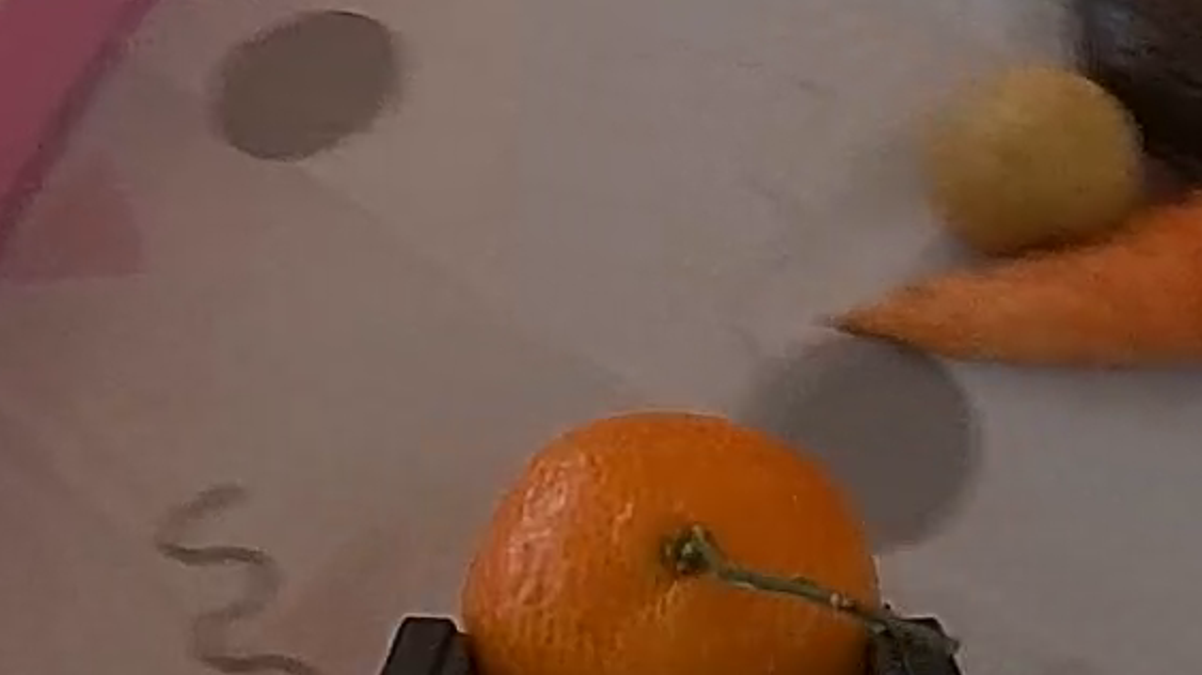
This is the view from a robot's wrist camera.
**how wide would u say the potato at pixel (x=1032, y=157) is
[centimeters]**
Roughly 2.9 cm.

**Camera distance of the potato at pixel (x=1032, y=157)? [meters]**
Depth: 0.167 m.

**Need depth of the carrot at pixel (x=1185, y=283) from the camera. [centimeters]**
About 15.8 cm.

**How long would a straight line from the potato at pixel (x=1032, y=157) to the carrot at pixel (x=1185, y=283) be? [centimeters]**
Estimated: 2.6 cm.

